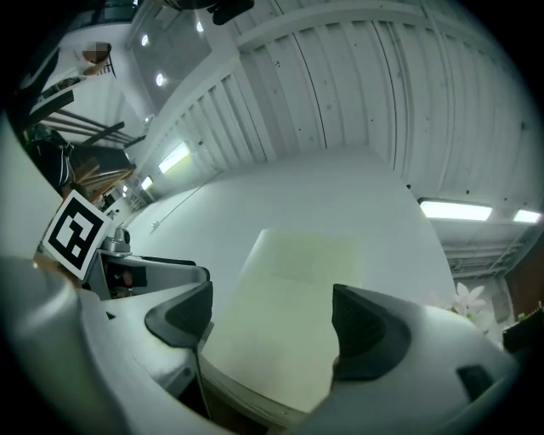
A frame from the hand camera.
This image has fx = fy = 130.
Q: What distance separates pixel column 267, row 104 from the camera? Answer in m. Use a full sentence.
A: Pixel column 267, row 104 has a depth from the camera of 1.056 m.
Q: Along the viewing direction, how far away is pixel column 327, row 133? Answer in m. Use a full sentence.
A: The depth at pixel column 327, row 133 is 1.120 m.
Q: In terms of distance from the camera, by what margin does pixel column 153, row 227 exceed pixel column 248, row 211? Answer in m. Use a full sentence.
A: The difference in camera distance, pixel column 153, row 227 minus pixel column 248, row 211, is 0.355 m.
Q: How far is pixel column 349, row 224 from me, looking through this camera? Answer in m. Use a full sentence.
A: The camera sees pixel column 349, row 224 at a depth of 0.439 m.
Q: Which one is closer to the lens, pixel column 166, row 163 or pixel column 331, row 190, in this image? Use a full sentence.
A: Of pixel column 166, row 163 and pixel column 331, row 190, nearest the camera position is pixel column 331, row 190.
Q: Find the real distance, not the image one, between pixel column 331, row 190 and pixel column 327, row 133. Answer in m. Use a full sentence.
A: Pixel column 331, row 190 and pixel column 327, row 133 sit about 0.902 m from each other.
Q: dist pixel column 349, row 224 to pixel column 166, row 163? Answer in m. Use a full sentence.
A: Between pixel column 349, row 224 and pixel column 166, row 163, the distance is 2.588 m.
